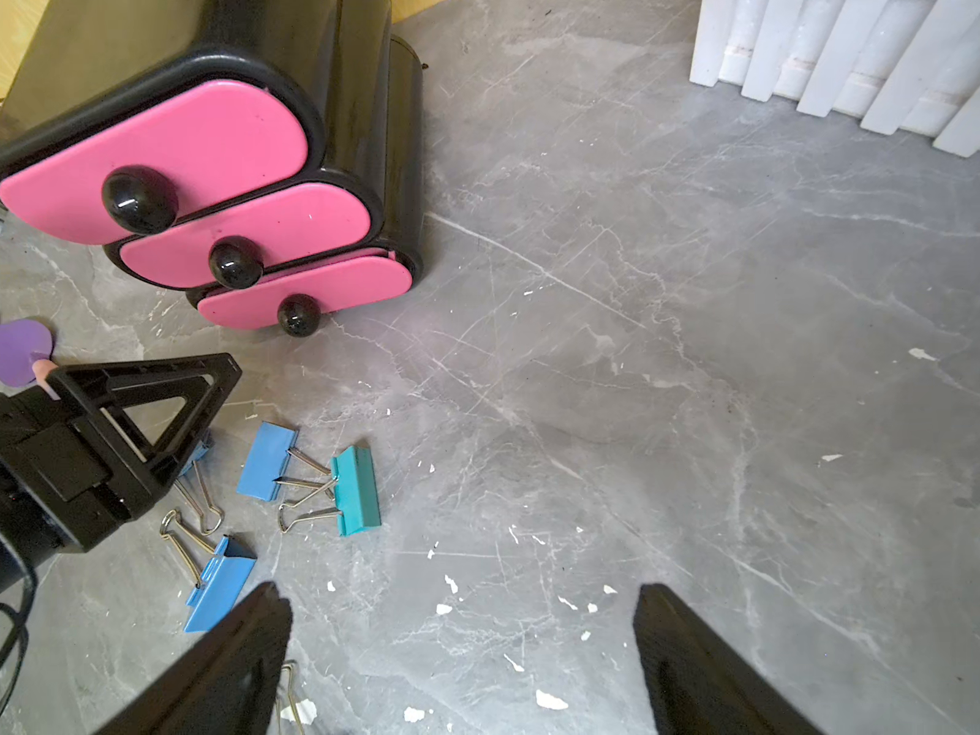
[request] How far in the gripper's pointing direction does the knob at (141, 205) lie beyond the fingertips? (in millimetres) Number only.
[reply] 153
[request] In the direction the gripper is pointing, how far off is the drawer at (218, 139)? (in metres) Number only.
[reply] 0.164
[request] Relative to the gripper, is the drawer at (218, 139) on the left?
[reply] yes
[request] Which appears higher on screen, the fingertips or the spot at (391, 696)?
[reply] the fingertips
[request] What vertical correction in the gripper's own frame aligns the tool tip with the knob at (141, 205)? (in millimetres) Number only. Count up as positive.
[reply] 64
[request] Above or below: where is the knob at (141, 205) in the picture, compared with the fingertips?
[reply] above
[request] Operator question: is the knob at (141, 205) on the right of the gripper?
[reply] no
